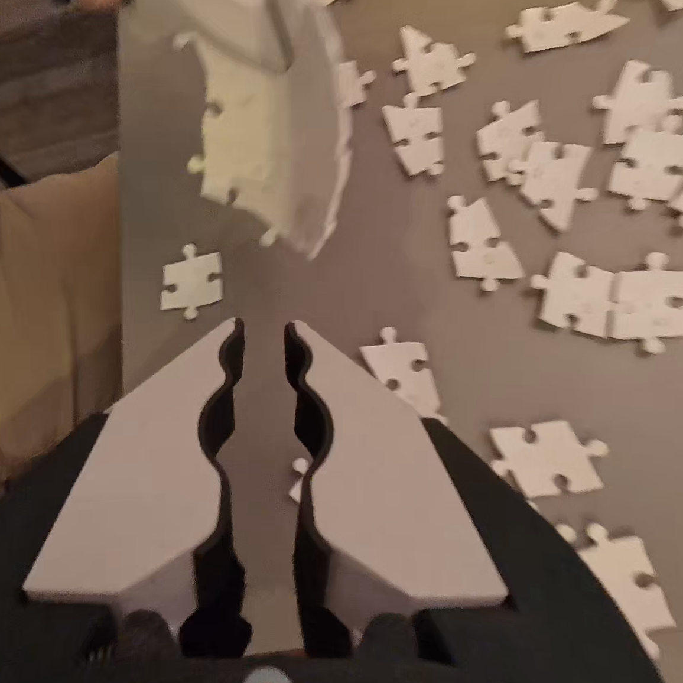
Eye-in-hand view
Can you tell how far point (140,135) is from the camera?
25.9 cm.
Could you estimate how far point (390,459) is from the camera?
Roughly 8.6 cm.
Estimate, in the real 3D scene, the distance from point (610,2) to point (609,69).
Just about 3.2 cm.
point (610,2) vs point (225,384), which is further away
Point (610,2) is the more distant one.
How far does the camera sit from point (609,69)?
Roughly 25.0 cm.
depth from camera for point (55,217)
It's roughly 31.2 cm from the lens.
